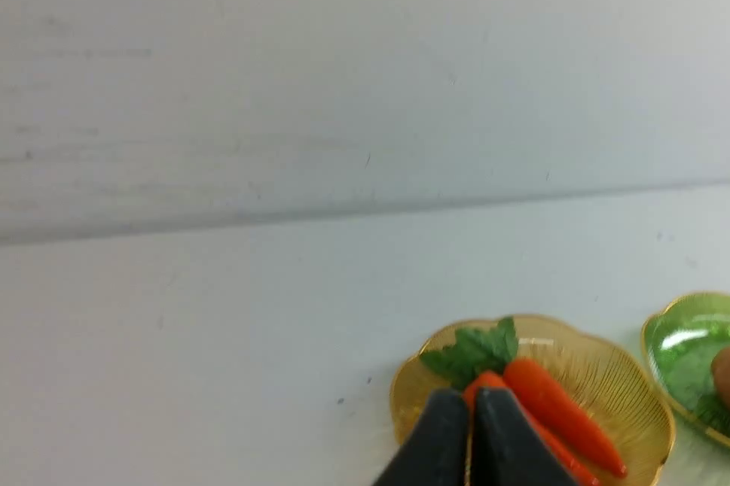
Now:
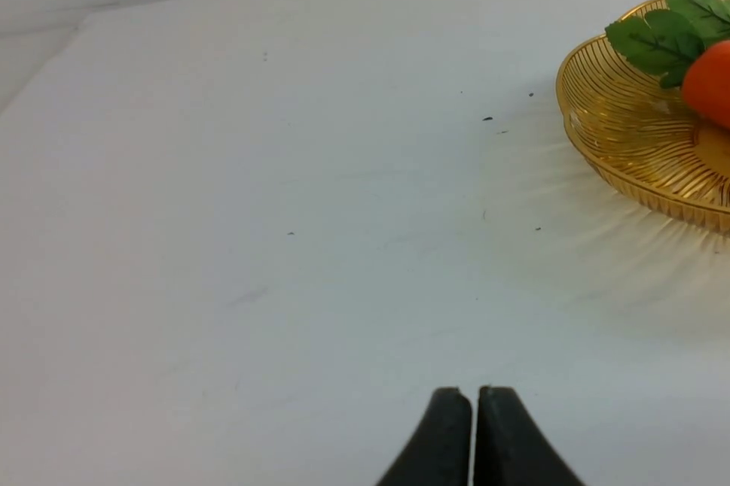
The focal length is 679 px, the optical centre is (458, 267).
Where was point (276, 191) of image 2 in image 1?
[190, 469]
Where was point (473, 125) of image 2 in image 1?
[328, 406]
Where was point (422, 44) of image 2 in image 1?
[285, 323]
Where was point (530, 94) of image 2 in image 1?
[369, 380]
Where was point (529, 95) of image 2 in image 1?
[368, 381]
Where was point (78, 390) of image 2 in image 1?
out of view
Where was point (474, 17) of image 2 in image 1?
[323, 298]
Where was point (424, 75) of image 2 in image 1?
[290, 356]
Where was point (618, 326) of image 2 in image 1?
out of view
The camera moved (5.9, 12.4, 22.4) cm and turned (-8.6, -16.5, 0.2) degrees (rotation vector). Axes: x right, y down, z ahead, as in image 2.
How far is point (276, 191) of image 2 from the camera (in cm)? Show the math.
Match in image 1: (190, 469)
Lens distortion: small
Corrected for the turn = (190, 469) rotated by (8.6, 16.5, -0.2) degrees = (404, 353)
Disparity in y = 353 − 191 = 162 px
Pixels from centre = 353 − 267 = 86 px
Depth = (focal length × move down − pixels from centre × move ahead) ÷ disparity = (679 × 12.4 − 86 × 22.4) ÷ 162 = (8419.6 − 1926.4) ÷ 162 = 6493.2 ÷ 162 = 40.1 cm
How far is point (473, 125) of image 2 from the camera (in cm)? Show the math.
Match in image 1: (328, 406)
Lens distortion: small
Corrected for the turn = (328, 406) rotated by (8.6, 16.5, -0.2) degrees = (527, 301)
Disparity in y = 301 − 125 = 176 px
Pixels from centre = 301 − 267 = 34 px
Depth = (focal length × move down − pixels from centre × move ahead) ÷ disparity = (679 × 12.4 − 34 × 22.4) ÷ 176 = (8419.6 − 761.6) ÷ 176 = 7658 ÷ 176 = 43.5 cm
